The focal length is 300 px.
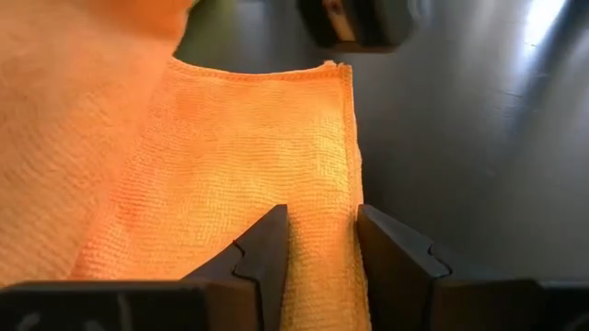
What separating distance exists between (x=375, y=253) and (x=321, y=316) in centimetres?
2.4

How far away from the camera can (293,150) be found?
126mm

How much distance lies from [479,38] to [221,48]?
0.622 ft

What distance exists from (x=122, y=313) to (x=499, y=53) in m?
0.249

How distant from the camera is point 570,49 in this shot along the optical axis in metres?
0.204

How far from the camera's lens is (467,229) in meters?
0.107

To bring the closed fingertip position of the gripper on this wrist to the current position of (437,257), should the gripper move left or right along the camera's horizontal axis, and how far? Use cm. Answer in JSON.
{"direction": "right", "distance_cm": 2.1}

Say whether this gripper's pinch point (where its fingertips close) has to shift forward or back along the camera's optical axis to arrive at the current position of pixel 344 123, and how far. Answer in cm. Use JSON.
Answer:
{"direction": "forward", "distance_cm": 2.7}

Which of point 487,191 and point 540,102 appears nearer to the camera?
point 487,191

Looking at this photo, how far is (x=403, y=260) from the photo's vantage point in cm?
7.0

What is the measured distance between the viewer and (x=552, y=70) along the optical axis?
0.185m

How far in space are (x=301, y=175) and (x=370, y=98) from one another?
0.245ft

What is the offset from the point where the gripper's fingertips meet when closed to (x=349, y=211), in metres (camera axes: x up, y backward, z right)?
(0.003, 0.003, 0.009)

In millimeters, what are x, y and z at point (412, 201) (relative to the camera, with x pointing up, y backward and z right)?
(-13, -117, 45)

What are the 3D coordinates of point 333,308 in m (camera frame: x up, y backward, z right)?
(-0.040, -0.085, 0.011)

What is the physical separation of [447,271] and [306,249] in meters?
0.046

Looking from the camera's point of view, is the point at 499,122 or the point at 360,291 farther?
the point at 499,122

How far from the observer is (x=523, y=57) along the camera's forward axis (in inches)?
7.79

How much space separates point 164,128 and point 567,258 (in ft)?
0.539

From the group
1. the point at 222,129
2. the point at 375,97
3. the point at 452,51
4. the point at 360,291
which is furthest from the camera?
the point at 452,51

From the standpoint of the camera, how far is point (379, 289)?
0.282 ft

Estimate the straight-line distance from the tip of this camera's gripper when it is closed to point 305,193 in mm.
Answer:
12

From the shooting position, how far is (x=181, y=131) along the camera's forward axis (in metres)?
0.138

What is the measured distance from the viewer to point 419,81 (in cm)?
17.8

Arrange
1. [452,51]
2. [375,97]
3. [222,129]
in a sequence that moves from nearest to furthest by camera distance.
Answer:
[222,129]
[375,97]
[452,51]

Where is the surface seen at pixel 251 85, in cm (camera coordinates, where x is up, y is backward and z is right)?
(4.4, -15.8, -2.4)

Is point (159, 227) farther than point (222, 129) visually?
No
